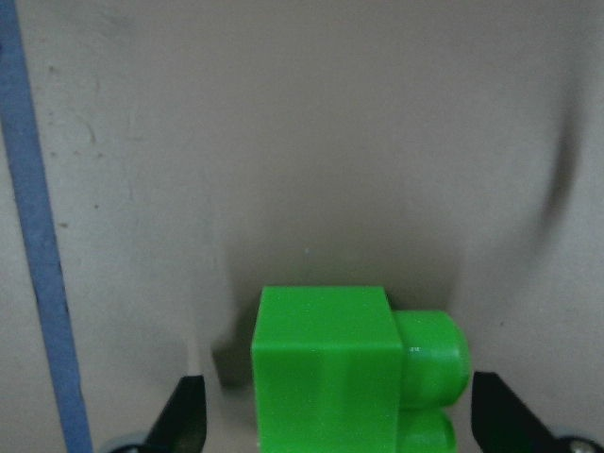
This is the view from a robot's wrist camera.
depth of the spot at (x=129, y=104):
4.8 inches.
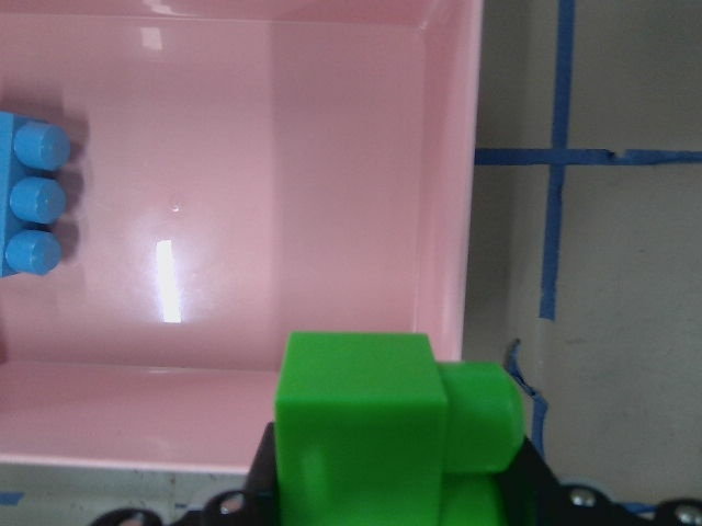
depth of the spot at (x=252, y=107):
12.3 inches.
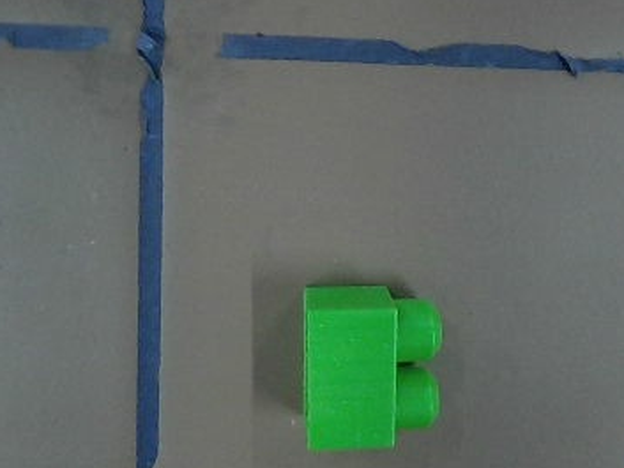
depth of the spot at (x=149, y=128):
13.7 inches.
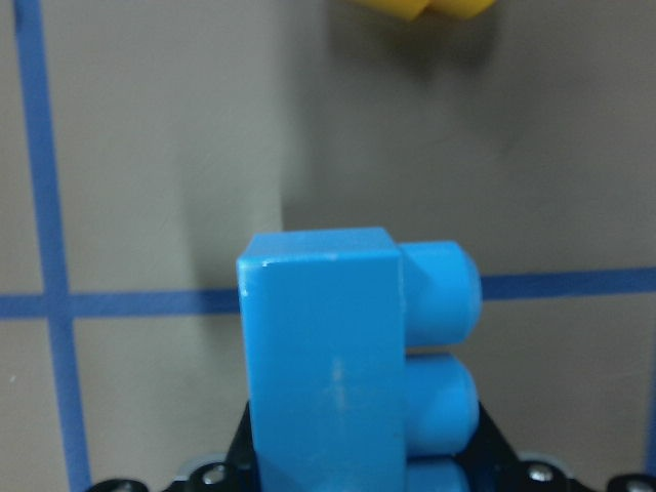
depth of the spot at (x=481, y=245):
6.8 inches.
